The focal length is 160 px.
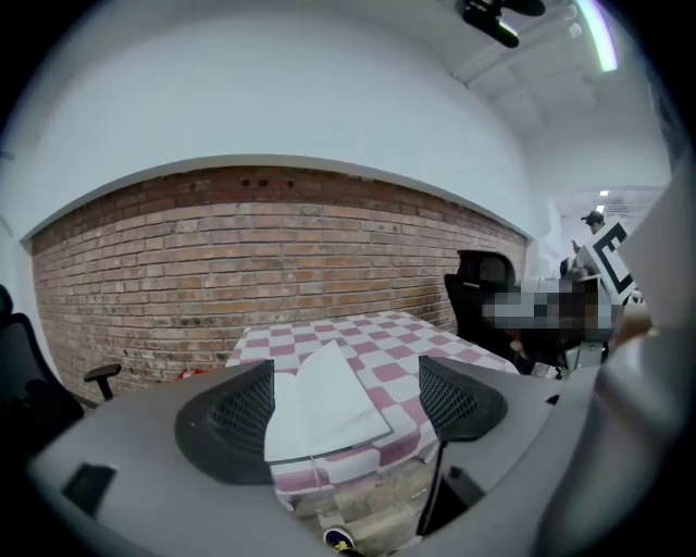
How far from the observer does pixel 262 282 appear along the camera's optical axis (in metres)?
0.65

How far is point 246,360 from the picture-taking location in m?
0.42

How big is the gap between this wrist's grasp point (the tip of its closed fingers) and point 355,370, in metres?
0.35

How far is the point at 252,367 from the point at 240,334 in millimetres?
744

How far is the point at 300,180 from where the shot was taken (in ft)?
2.11

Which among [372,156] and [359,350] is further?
[372,156]

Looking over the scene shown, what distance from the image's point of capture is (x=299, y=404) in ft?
0.93

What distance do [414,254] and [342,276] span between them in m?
0.45

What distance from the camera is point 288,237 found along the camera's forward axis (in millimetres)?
665

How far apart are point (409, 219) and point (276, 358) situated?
2.962 ft

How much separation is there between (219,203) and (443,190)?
1.10 meters

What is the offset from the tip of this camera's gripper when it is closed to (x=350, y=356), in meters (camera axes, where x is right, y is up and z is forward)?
(0.005, -0.180, 0.368)

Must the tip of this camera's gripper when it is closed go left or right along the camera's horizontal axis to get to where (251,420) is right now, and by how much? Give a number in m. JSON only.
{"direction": "left", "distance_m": 0.051}

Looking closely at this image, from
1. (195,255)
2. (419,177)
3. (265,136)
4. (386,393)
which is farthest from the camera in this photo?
(419,177)

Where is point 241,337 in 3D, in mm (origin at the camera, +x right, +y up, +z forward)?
(-400, -221, 550)

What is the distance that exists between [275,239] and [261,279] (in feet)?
0.58

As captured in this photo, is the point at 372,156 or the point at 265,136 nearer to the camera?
the point at 265,136

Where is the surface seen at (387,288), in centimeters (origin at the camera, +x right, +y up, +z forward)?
(22.1, -4.6, 86.3)

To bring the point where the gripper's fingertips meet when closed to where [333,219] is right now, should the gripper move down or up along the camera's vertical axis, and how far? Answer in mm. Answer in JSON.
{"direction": "up", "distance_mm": 332}

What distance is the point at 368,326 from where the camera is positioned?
0.69 m

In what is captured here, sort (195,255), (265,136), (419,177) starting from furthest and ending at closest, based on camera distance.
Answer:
(419,177) → (195,255) → (265,136)

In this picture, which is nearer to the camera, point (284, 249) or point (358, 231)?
point (284, 249)

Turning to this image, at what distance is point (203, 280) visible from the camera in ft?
1.85

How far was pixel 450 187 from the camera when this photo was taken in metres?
0.78

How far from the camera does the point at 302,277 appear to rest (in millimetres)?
707

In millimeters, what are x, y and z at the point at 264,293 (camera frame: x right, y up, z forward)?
(-349, -55, 659)

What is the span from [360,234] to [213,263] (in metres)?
0.67
